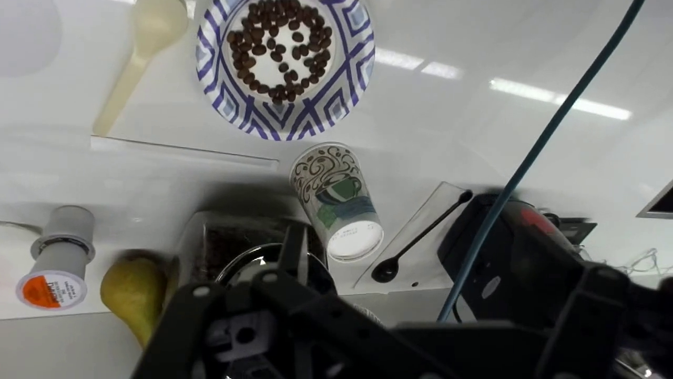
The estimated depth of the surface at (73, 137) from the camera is 35.0 centimetres.
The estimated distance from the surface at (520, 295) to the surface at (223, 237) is 35.1 centimetres.
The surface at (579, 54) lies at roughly 45.1 centimetres from the camera.
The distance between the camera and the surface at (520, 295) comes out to 46.3 centimetres.
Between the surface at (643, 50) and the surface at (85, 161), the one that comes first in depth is the surface at (85, 161).
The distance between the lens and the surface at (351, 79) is 35.6 centimetres.
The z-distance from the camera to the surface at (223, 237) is 38.2 centimetres.
